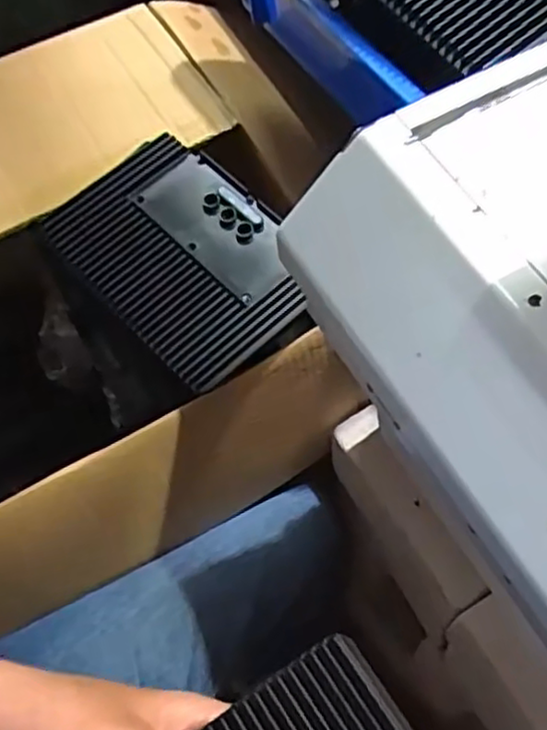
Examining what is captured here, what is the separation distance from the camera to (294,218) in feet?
1.13

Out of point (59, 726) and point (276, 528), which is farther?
point (276, 528)

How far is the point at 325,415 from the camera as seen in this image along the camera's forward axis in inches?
24.25

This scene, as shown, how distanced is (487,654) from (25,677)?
0.37m

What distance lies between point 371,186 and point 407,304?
5.6 cm

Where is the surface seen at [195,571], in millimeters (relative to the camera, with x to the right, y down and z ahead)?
(-68, 186, 603)

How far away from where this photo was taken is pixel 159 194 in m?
0.56

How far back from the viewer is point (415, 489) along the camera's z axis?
1.968 feet

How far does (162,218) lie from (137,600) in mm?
308

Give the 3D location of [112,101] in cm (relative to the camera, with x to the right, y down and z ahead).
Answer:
(-13.7, -22.2, 65.0)

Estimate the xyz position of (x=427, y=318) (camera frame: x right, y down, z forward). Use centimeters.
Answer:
(6.5, -1.7, 29.0)

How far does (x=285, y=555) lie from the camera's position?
641 millimetres

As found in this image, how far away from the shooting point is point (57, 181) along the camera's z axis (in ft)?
2.03

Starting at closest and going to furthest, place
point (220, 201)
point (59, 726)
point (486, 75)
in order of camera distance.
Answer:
point (59, 726) < point (486, 75) < point (220, 201)

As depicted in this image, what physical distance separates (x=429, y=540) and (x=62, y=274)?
0.36 m

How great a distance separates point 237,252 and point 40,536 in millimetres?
259

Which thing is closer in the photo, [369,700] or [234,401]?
[369,700]

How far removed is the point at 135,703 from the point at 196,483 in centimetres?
27.5

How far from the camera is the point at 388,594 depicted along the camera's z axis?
2.846 ft

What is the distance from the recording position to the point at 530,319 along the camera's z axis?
271 mm

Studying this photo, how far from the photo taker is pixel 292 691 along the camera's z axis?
1.020 feet

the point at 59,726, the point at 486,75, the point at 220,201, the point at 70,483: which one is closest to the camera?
the point at 59,726

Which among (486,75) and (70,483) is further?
(70,483)
